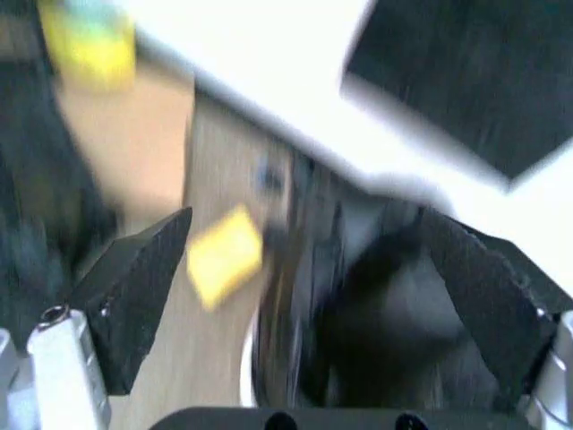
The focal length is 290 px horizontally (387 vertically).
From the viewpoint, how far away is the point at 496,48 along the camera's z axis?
1.117ft

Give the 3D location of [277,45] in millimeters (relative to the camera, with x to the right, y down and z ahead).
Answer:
(-13, -198, 440)

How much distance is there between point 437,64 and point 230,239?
35.1 centimetres

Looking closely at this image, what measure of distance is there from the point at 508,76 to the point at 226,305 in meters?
0.456

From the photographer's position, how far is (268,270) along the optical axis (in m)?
0.508

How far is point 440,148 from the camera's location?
453mm

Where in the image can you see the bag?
[386, 341]

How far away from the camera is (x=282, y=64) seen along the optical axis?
0.461 m

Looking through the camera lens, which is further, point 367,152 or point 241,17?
point 367,152

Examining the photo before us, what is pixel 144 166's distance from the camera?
42.8cm

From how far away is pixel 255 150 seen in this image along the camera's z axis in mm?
574

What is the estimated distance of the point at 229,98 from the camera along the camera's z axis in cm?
54.0

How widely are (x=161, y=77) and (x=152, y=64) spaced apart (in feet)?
0.077

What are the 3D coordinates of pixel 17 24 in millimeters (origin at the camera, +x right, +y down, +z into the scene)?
(-372, -202, 396)

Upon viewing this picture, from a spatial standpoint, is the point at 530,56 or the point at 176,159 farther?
the point at 176,159

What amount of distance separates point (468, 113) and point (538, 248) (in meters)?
0.347

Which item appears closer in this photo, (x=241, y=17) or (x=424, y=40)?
(x=424, y=40)

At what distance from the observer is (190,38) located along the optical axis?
0.469 meters
